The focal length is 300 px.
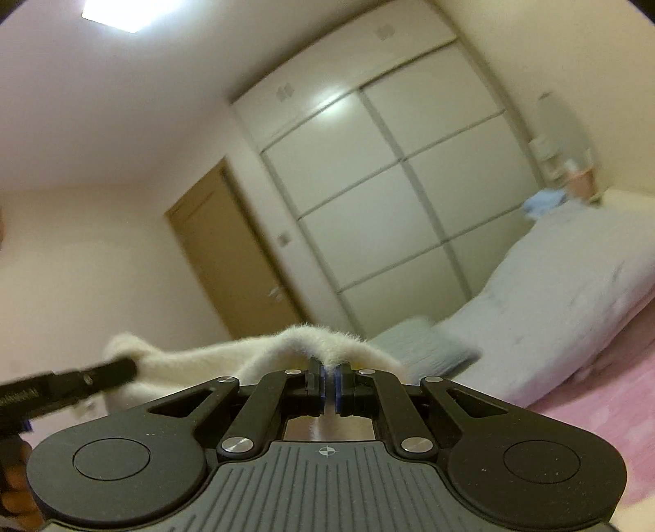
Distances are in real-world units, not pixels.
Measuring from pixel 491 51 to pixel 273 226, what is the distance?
2067 millimetres

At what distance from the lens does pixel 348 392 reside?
0.093 meters

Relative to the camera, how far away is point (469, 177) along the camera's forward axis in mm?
1823

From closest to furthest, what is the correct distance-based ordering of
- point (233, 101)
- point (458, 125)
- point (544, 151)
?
point (544, 151)
point (458, 125)
point (233, 101)

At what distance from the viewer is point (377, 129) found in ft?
6.291

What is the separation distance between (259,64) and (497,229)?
2217 mm

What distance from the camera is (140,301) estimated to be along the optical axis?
2149mm

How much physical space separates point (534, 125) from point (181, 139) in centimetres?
281.4

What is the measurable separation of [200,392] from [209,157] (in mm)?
2713

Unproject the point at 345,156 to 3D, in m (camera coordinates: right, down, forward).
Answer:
(0.159, -0.906, 2.047)

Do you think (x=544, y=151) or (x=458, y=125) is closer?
(x=544, y=151)

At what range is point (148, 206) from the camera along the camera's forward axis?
254.8 centimetres

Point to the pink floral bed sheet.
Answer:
(606,393)

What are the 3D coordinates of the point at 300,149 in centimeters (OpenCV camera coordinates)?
(-16.7, -100.1, 212.9)

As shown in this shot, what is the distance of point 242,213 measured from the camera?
238.7 centimetres

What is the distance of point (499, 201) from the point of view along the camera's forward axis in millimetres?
1804

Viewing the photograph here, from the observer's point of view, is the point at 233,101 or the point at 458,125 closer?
the point at 458,125

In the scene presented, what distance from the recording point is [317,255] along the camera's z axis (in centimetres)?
233.5
